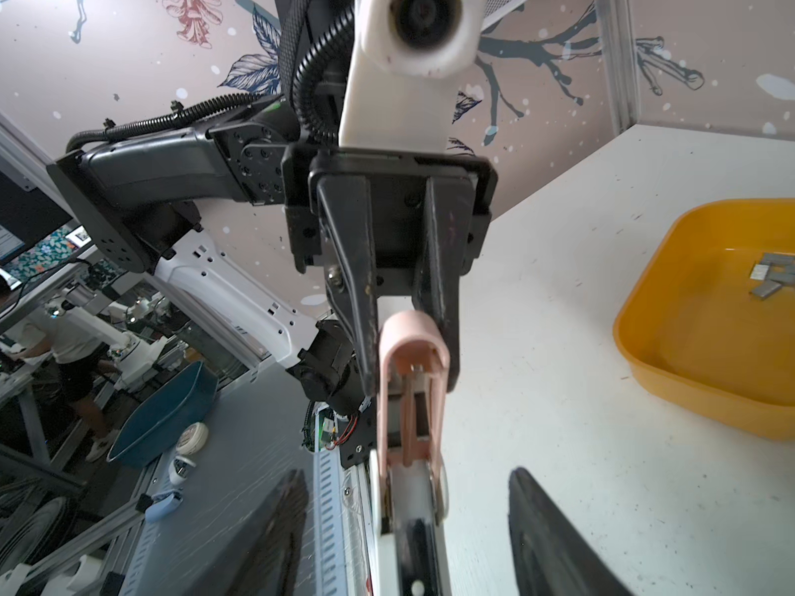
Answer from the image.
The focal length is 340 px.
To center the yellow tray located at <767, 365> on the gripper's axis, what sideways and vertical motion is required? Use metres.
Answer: Right: 0.347 metres, down: 0.114 metres.
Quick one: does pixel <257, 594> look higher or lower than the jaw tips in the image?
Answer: Lower.
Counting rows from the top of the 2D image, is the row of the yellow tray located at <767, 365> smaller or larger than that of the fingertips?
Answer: Smaller.
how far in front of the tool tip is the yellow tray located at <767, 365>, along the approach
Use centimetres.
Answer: 19.0 centimetres.
